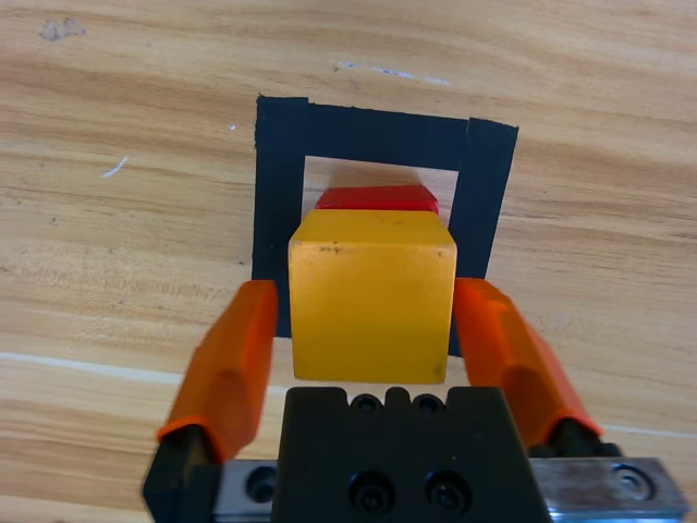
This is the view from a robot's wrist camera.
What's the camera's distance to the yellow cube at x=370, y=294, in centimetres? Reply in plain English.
The yellow cube at x=370, y=294 has a depth from the camera of 10.3 centimeters.
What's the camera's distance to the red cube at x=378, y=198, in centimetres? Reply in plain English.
The red cube at x=378, y=198 has a depth from the camera of 15.9 centimeters.
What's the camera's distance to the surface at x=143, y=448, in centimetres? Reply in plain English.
The surface at x=143, y=448 has a depth from the camera of 22.1 centimeters.
